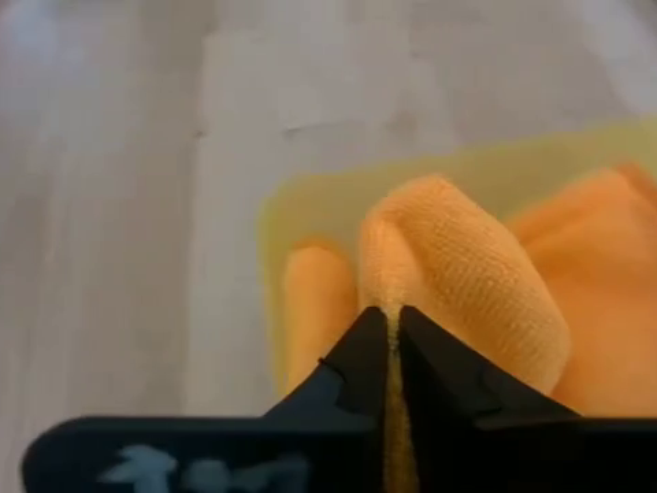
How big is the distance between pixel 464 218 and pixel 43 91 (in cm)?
27.7

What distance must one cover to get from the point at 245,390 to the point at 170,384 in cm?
3.1

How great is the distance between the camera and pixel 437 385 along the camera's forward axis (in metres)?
0.069

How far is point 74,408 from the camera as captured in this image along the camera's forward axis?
0.578ft

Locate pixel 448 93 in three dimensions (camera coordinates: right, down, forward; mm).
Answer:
(69, -87, 251)

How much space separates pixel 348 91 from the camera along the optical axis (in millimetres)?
259

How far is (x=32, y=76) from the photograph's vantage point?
0.289m

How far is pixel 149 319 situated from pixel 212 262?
0.036 meters

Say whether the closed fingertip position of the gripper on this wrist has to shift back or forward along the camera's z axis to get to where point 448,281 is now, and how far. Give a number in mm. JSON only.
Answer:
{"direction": "forward", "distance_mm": 21}

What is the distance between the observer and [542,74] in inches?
10.00

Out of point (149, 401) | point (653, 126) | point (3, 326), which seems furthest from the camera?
point (653, 126)

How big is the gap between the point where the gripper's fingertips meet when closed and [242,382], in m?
0.090

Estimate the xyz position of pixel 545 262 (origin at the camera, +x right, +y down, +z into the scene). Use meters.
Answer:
(0.092, 0.007, 0.183)

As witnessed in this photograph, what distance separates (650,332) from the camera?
16.6cm

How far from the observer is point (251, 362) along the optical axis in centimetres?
18.0

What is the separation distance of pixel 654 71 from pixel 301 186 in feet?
0.708

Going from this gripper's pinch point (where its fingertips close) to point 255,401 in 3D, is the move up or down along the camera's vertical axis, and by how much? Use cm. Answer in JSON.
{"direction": "down", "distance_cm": 4.1}

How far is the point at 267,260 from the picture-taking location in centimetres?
20.4

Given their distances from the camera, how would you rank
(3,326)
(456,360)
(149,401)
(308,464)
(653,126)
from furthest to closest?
1. (653,126)
2. (3,326)
3. (149,401)
4. (456,360)
5. (308,464)

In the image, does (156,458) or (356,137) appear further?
(356,137)

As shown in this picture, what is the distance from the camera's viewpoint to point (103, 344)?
19.0cm

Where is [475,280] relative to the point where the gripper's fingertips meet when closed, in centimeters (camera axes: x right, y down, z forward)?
(2.8, -0.9, 1.8)

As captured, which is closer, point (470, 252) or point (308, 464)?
point (308, 464)

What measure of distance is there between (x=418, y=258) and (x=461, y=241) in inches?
0.55

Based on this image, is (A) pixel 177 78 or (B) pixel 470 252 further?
(A) pixel 177 78

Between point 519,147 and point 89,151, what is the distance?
0.233m

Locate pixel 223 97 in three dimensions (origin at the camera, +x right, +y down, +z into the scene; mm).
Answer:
(-61, -87, 264)
